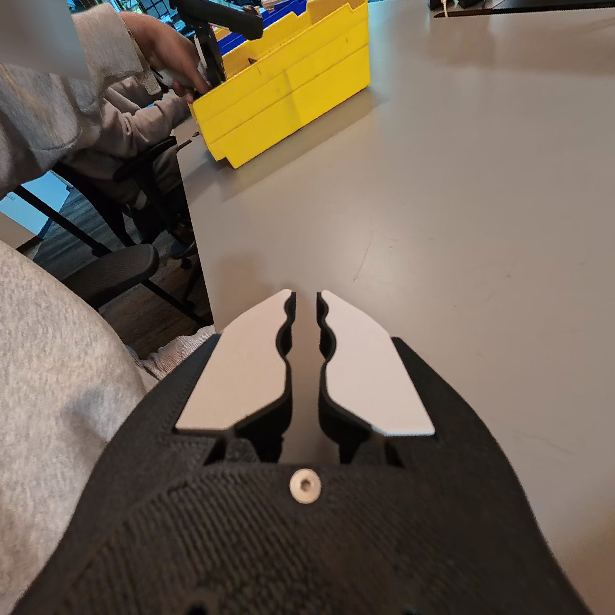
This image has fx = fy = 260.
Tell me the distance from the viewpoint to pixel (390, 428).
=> about 6.5 centimetres
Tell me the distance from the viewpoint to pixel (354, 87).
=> about 42.1 centimetres
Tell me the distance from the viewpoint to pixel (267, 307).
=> about 11.1 centimetres
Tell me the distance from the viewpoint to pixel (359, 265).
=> about 22.7 centimetres
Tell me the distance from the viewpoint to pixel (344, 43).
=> about 36.9 centimetres
